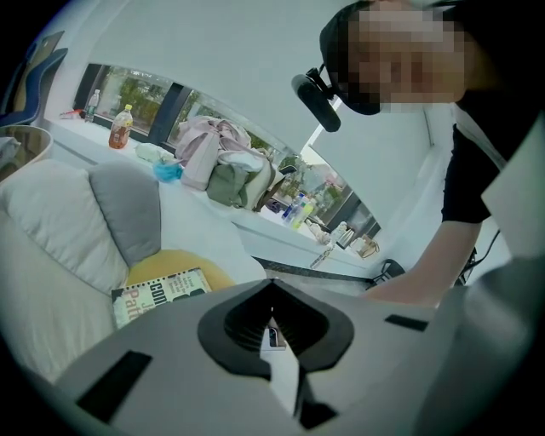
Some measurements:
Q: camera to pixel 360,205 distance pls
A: 122.2 cm
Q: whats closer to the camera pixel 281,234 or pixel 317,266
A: pixel 281,234
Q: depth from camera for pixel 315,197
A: 125.0 cm
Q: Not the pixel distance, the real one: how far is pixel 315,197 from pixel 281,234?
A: 69.2 cm
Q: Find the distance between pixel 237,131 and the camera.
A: 47.5 cm
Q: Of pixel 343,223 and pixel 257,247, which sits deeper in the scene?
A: pixel 343,223
